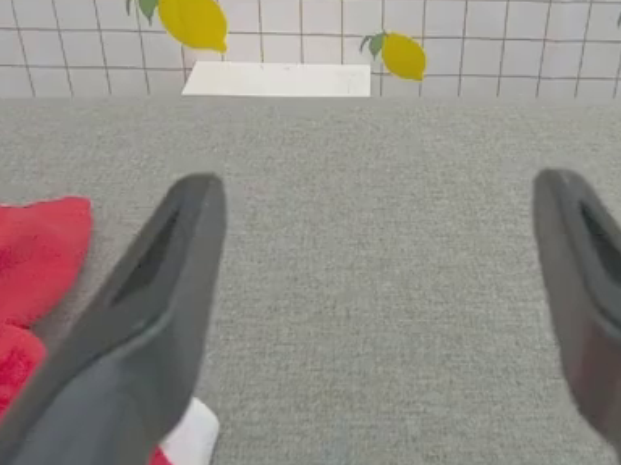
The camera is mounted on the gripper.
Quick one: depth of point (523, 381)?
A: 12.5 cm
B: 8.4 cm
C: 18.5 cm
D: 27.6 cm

D

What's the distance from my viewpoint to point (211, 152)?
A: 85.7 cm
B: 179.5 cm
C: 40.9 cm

C

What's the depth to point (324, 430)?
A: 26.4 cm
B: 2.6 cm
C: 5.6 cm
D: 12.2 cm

A

